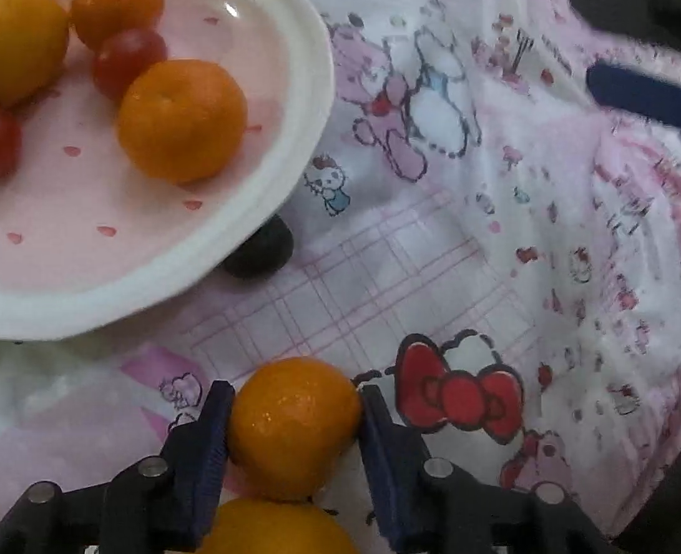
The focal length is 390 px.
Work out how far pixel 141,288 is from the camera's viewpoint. about 9.6 cm
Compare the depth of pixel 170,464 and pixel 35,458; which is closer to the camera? pixel 170,464
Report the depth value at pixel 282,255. about 13.2 cm
